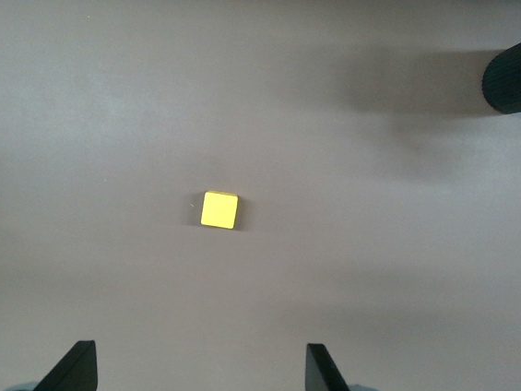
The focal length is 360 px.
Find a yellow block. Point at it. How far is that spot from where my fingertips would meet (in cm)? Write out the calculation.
Where the fingertips would meet: at (204, 352), depth: about 16.4 cm
Yellow block: at (219, 214), depth: about 53.9 cm
Forward = object depth - fingertip depth = 53.9 - 16.4 = 37.5 cm
Right of the fingertips: about -0.3 cm
Down from the fingertips: about -7.2 cm
Straight-line distance = sqrt(forward^2 + right^2 + down^2) = sqrt(37.5^2 + (-0.3)^2 + (-7.2)^2) = 38.2 cm
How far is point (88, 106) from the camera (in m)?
0.57
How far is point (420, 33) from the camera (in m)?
0.54
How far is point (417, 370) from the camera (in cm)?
61.7
